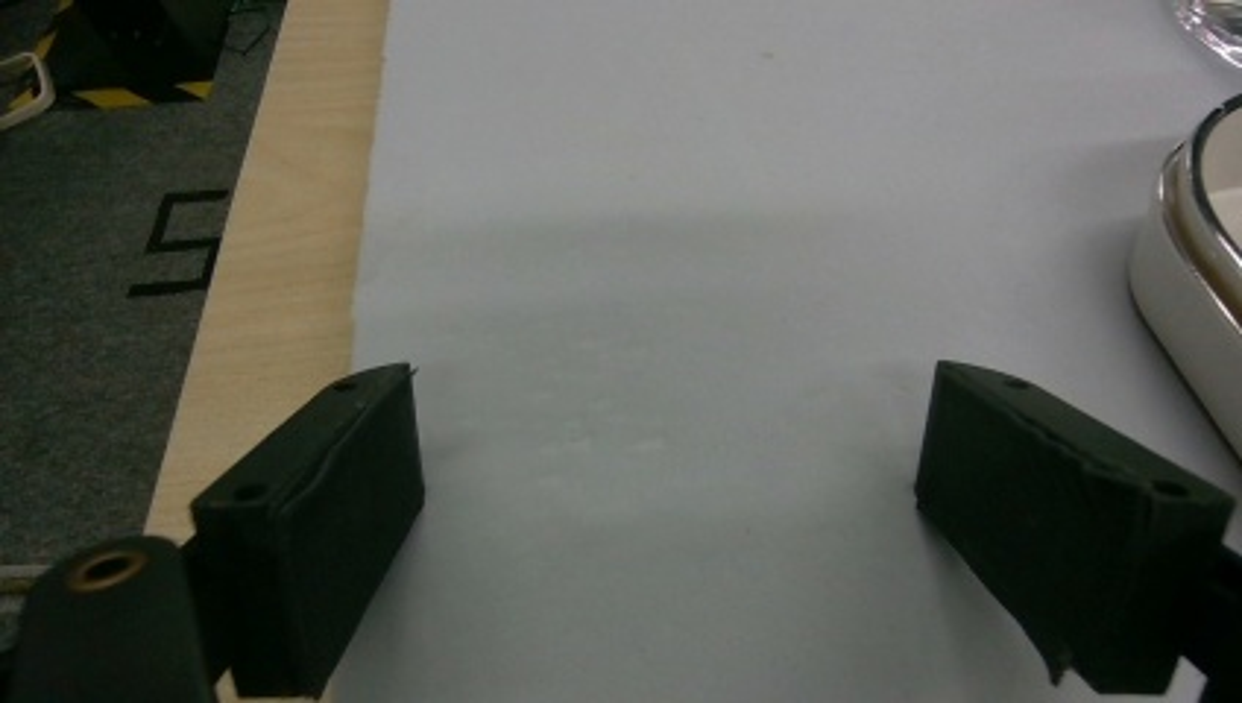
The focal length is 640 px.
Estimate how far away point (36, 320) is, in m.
0.887
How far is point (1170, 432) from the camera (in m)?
0.106
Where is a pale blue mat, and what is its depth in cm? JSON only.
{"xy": [704, 221], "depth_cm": 13.0}
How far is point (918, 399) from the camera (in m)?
0.110
